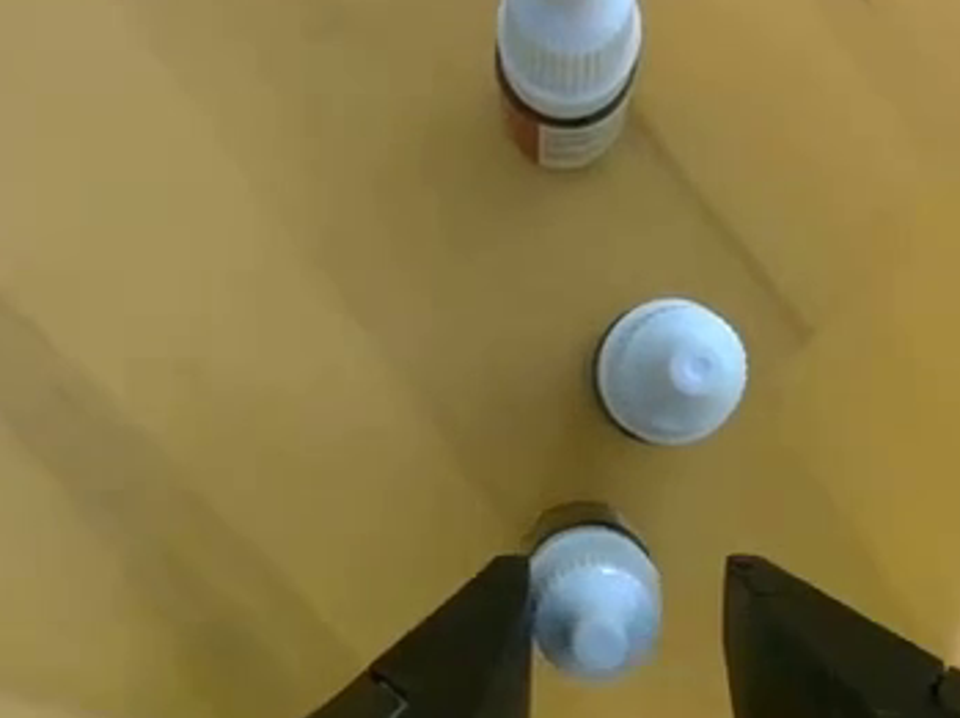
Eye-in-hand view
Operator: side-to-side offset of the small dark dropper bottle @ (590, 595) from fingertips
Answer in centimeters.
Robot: Estimate: 0.7 centimeters to the left.
